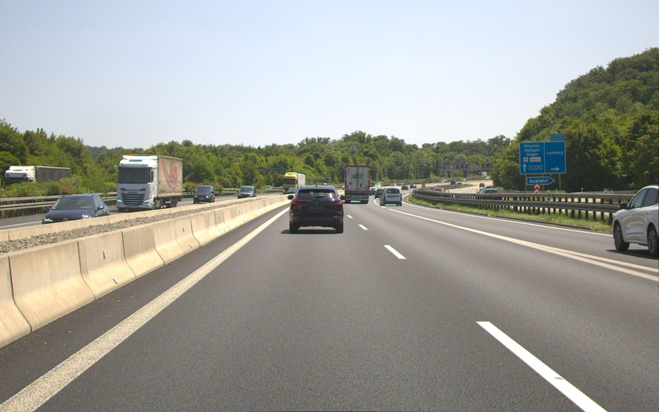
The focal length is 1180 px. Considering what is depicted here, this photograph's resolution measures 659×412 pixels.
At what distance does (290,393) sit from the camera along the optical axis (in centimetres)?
884

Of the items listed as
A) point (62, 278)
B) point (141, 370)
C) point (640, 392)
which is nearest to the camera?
point (640, 392)

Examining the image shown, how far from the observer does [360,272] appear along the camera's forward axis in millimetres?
21393

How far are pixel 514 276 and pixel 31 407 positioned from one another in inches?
527

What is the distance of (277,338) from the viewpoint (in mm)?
12139

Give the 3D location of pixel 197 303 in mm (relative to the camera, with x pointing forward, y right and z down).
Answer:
(15759, -1737, 1350)

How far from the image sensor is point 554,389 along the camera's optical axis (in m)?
9.04

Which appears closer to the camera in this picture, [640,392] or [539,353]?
[640,392]

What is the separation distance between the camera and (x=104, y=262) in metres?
16.6

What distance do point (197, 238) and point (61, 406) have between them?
2019 centimetres

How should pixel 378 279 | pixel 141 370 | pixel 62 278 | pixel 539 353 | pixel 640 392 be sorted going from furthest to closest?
pixel 378 279, pixel 62 278, pixel 539 353, pixel 141 370, pixel 640 392

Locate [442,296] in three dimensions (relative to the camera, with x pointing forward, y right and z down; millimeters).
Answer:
(16795, 1641, 1347)

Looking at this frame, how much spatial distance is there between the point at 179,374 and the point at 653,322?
251 inches

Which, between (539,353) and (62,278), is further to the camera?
(62,278)

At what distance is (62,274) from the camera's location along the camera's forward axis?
14.0 metres

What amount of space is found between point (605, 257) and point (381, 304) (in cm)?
1183

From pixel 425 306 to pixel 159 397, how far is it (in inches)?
284

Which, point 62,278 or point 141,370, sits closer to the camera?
point 141,370

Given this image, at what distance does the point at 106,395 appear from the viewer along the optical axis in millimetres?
8692

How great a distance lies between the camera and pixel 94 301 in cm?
1497

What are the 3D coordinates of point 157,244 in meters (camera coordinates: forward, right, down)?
(21.66, -3.13, 0.79)

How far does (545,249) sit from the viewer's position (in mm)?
29467

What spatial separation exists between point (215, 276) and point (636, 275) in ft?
24.8
